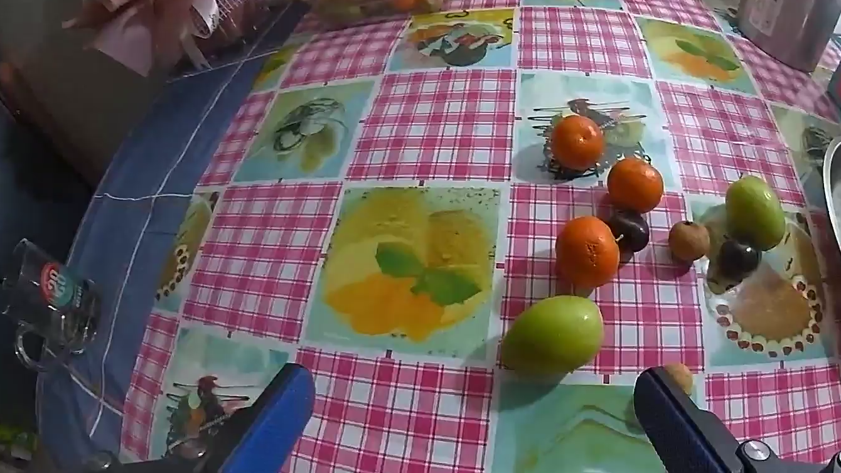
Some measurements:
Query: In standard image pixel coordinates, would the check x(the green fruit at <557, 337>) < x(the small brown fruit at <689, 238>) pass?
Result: yes
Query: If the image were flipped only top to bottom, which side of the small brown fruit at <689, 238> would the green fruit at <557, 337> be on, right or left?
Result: left
